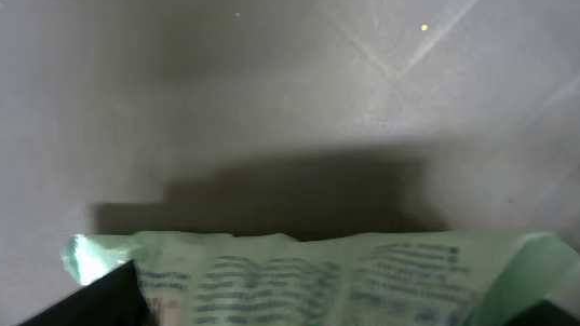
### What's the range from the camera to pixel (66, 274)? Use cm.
11.4 cm

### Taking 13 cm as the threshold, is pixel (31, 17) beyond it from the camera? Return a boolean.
false

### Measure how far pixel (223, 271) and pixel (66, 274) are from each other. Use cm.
6.1 cm

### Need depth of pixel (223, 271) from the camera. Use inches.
3.5 in

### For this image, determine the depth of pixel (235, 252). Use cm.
9.7 cm

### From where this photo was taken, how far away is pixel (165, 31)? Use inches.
3.7 in

